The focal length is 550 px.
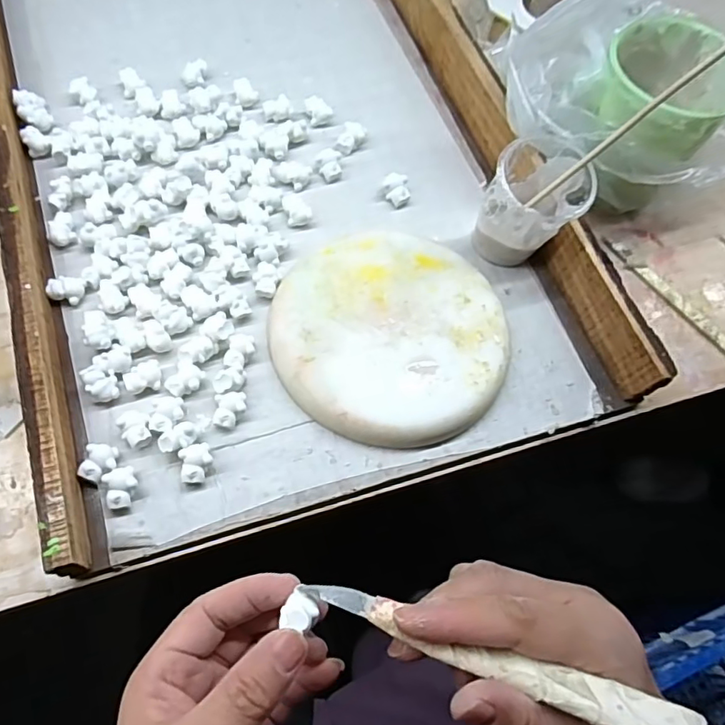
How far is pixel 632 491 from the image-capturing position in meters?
1.248

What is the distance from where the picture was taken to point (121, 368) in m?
0.346

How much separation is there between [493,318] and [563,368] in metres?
0.066

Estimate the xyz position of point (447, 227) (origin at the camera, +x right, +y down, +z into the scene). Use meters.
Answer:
(0.063, -0.105, 0.457)

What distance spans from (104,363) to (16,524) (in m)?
0.114

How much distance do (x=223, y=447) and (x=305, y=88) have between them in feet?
1.101

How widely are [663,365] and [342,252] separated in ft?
0.736

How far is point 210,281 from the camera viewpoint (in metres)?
0.385

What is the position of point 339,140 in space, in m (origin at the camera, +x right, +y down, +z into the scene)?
(-0.023, -0.182, 0.469)

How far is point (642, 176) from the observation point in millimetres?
434

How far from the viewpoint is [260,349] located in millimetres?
378

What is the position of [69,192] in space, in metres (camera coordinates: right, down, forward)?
(-0.224, -0.128, 0.399)

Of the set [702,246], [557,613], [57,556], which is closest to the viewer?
[557,613]

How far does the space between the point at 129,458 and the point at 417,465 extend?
187mm

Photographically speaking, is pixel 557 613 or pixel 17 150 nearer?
pixel 557 613

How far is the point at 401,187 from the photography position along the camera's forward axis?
45.0cm

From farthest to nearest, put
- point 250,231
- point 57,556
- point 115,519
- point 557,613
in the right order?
point 250,231 → point 115,519 → point 57,556 → point 557,613

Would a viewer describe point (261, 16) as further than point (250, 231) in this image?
Yes

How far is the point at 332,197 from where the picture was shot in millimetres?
450

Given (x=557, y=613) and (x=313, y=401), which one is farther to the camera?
(x=313, y=401)

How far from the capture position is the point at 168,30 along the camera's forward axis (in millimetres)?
511

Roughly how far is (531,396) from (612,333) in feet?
0.230

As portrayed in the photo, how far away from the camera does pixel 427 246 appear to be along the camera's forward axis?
1.376 ft
